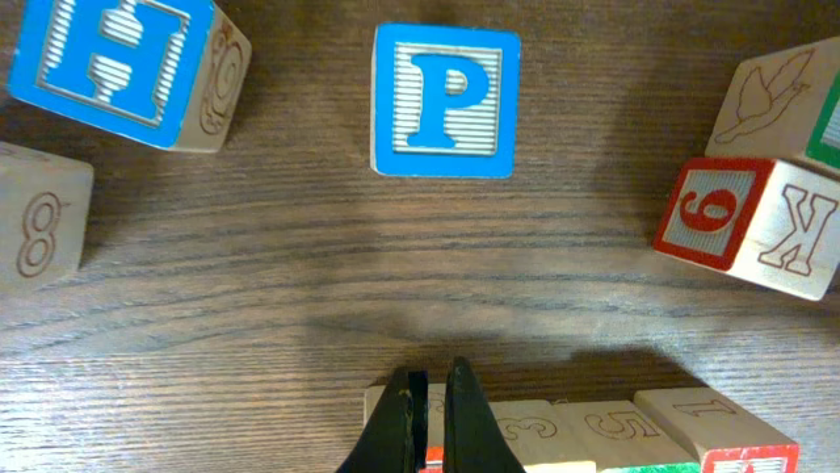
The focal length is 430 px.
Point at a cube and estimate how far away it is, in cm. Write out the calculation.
Pixel: (751, 222)
Endpoints: (738, 276), (775, 161)
Apparent size = sqrt((775 - 738)**2 + (276 - 161)**2) = 121 px
Real size ~ 2.9 cm
Distance = focal length * real size / apparent size = 430 * 2.9 / 121 = 10.3 cm
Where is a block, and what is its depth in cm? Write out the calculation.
Pixel: (444, 93)
Endpoints: (441, 177), (447, 27)
Apparent size = sqrt((447 - 441)**2 + (177 - 27)**2) = 150 px
Real size ~ 3.0 cm
Distance = focal length * real size / apparent size = 430 * 3.0 / 150 = 8.6 cm
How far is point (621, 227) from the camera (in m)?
0.133
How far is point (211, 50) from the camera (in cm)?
8.5
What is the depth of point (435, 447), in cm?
10.7
